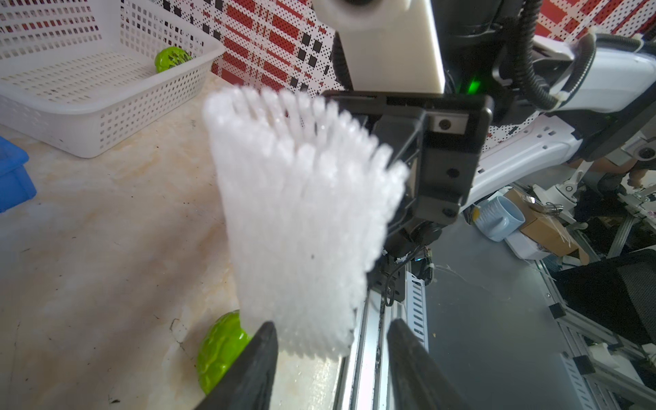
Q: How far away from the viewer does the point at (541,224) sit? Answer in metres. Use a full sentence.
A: The distance from the camera to the point at (541,224) is 0.617 metres.
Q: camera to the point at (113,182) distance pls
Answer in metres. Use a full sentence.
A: The point at (113,182) has a depth from the camera of 0.316 metres.
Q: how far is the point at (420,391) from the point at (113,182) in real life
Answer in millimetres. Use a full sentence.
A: In the real scene, the point at (113,182) and the point at (420,391) are separated by 418 millimetres, point to point.
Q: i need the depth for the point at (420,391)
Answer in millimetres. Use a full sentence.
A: The camera is separated from the point at (420,391) by 62 millimetres.
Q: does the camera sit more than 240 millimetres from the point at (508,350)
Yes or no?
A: yes
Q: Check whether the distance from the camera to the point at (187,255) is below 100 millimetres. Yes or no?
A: no
